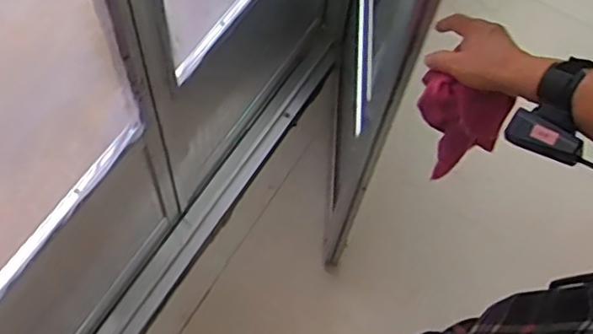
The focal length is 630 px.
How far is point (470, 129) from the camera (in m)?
0.75
